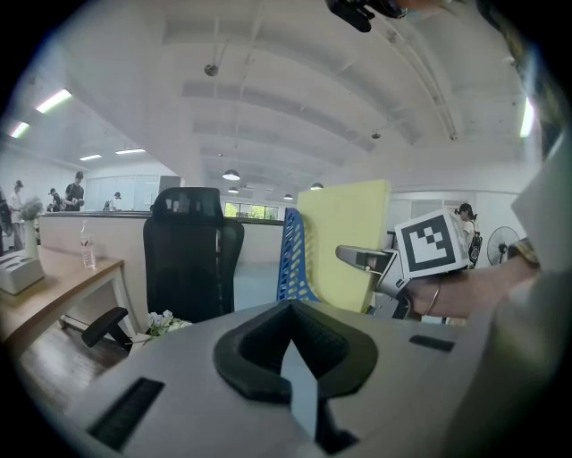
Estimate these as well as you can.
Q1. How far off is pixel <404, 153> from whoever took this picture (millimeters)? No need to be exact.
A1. About 2847 millimetres.

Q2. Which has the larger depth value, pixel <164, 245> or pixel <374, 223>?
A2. Pixel <164, 245>.

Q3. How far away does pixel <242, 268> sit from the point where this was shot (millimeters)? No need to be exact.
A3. About 686 millimetres.

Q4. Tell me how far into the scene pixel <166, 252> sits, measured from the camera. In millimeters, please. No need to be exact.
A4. About 495 millimetres.

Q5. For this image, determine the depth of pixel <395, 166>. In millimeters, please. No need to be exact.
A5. About 3175 millimetres.

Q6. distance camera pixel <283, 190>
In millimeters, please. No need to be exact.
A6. About 6540 millimetres.

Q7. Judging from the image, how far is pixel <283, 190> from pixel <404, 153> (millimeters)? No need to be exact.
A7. About 5137 millimetres.

